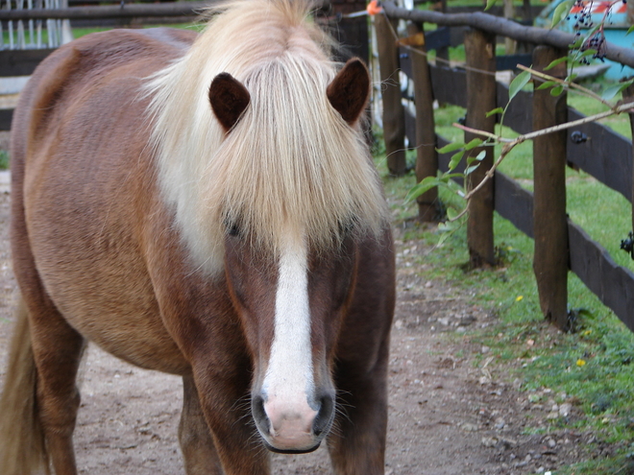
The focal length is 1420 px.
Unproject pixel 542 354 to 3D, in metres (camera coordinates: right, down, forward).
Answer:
(1.17, 0.61, 7.33)

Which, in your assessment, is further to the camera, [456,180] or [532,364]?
[456,180]

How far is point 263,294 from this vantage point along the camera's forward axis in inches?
128

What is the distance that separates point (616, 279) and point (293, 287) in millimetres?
3650

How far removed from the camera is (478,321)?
27.8ft

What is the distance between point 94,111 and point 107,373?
286 centimetres

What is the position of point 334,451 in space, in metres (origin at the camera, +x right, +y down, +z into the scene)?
(0.05, 0.65, 4.32)

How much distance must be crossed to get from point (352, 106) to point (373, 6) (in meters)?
10.9

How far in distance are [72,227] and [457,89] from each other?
6.40 m

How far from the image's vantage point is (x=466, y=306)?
895 centimetres

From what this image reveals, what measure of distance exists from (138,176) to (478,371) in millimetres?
3186

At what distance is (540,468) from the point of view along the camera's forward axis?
554 cm

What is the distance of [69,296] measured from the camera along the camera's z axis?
5.37 meters

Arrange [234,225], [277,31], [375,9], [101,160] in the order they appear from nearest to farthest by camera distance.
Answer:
[234,225] < [277,31] < [101,160] < [375,9]

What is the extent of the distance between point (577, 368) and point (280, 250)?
156 inches

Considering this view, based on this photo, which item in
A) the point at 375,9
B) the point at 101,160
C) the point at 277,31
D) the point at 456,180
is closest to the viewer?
the point at 277,31

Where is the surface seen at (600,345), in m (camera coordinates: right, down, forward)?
(1.43, 0.55, 7.15)

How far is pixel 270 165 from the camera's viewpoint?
3291mm

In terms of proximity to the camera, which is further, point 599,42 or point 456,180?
point 456,180

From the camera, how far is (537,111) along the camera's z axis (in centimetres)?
762

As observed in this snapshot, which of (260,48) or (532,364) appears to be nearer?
(260,48)

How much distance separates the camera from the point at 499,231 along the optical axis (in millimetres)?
11375

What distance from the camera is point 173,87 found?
4.33m
